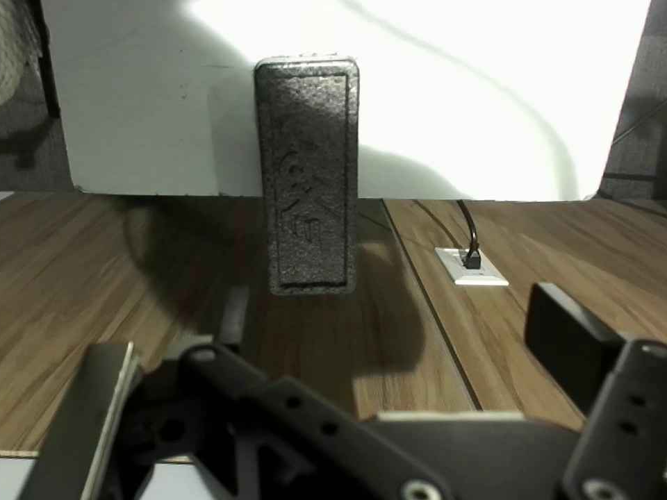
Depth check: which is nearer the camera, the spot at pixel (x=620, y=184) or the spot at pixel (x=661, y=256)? spot at pixel (x=661, y=256)
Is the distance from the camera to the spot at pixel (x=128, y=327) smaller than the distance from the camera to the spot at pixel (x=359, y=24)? no
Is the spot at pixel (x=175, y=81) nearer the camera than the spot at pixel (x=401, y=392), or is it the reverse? spot at pixel (x=175, y=81)
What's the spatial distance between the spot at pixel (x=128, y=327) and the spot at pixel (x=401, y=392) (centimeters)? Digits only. 35.7
